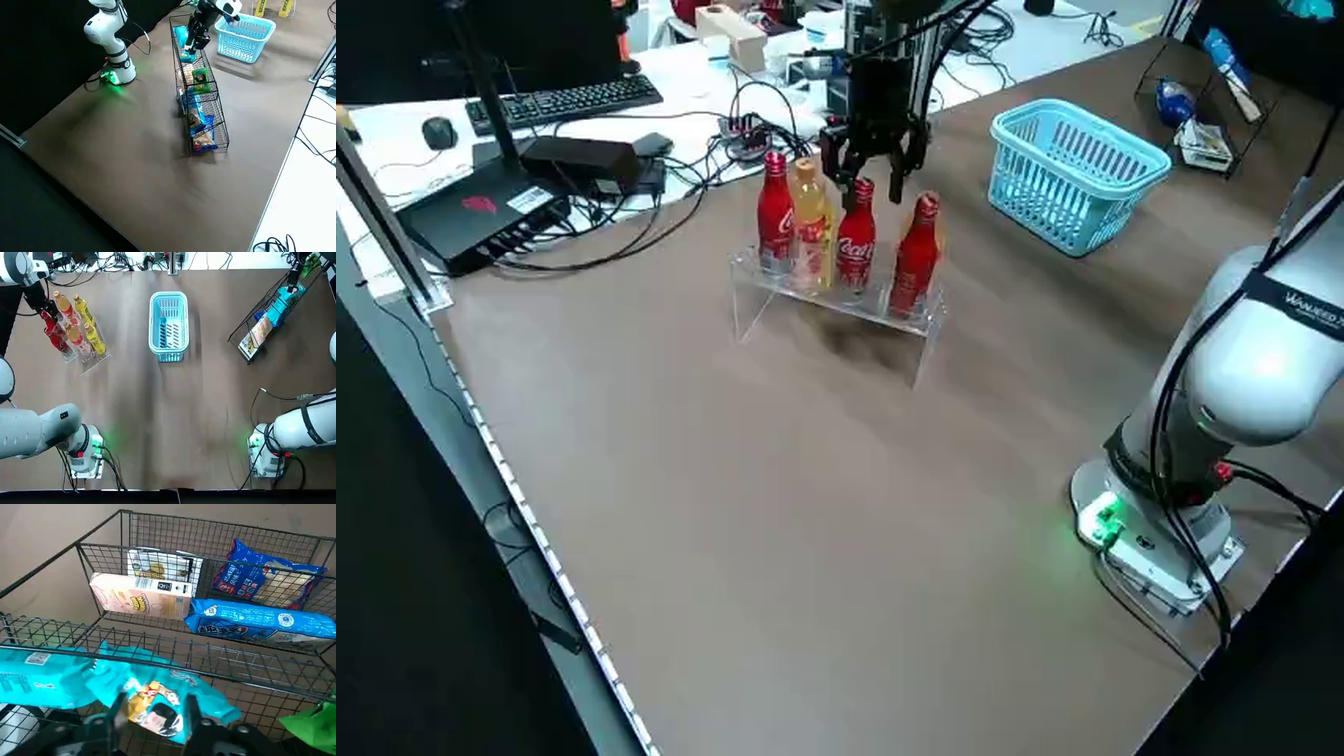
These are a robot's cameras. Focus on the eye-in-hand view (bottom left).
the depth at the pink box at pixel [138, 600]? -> 0.324 m
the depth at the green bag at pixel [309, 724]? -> 0.149 m
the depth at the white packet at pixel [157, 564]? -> 0.422 m
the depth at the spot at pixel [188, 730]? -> 0.119 m
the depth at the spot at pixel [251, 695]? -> 0.615 m
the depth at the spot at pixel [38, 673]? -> 0.152 m
